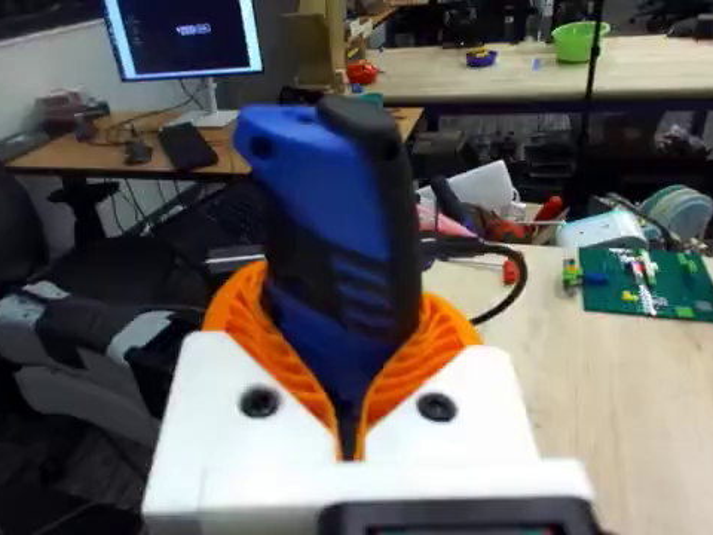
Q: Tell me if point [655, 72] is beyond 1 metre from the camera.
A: yes
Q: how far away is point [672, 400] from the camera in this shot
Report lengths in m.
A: I'd say 0.581 metres.
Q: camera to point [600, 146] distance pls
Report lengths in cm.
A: Its depth is about 241.2 centimetres.
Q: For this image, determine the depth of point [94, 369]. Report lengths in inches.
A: 17.2 inches from the camera.
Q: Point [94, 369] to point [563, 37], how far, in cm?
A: The distance is about 242.5 centimetres.
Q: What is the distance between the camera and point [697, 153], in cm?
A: About 231.7 centimetres from the camera.
